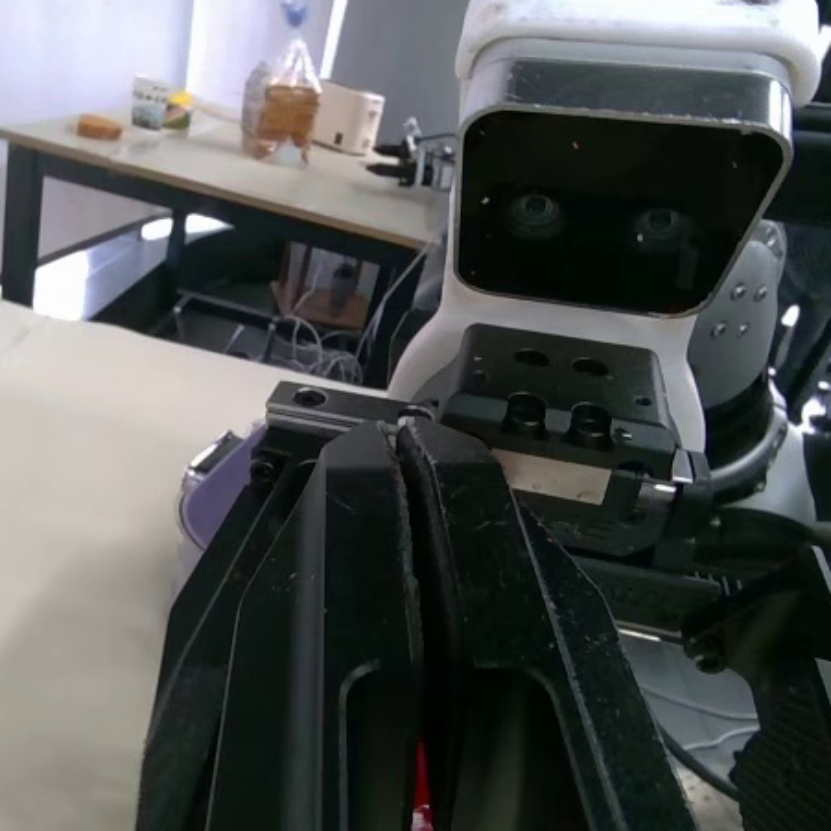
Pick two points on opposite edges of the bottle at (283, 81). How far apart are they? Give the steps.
True size ~ 12.1 cm
Edges: (250, 75), (319, 89)
Size in the image = sqrt((319 - 250)**2 + (89 - 75)**2) = 70 px
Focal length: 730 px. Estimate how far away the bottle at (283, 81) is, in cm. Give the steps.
Depth = focal length * true size / size in the image = 730 * 12.1 / 70 = 126.2 cm
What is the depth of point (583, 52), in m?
0.09
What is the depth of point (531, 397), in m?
0.11
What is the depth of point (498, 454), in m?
0.11
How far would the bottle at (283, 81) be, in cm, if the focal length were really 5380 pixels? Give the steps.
Depth = focal length * true size / size in the image = 5380 * 12.1 / 70 = 930.0 cm
